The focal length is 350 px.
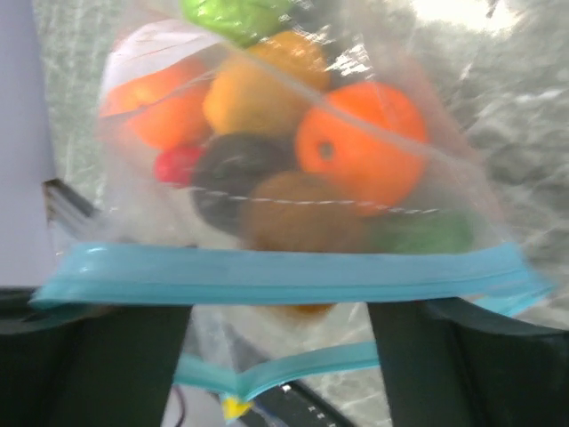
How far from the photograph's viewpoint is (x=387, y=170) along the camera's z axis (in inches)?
7.29

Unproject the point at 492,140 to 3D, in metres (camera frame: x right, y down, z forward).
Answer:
(0.111, -0.039, 0.191)

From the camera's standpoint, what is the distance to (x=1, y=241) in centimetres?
56.1

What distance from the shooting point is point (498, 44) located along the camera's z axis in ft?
0.58

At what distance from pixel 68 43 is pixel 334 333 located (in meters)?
0.44

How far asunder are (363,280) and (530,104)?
0.514 feet

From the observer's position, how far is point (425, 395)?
81 millimetres

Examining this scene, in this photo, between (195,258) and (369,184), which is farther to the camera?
(369,184)

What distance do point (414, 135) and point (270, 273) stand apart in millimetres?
148

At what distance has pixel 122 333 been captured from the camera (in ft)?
0.28

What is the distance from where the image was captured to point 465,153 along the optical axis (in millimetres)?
200

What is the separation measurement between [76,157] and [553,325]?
56.1 centimetres

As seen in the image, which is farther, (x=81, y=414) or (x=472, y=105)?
(x=472, y=105)

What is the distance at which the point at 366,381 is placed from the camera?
0.994ft

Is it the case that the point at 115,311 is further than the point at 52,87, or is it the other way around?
the point at 52,87

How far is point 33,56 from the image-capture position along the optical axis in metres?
0.47

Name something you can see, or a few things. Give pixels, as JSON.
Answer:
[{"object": "yellow-orange fruit", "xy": [252, 99]}, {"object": "brown kiwi", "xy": [298, 217]}, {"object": "food", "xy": [292, 168]}]

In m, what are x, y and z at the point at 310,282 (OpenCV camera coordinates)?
(0.004, 0.016, 0.079)
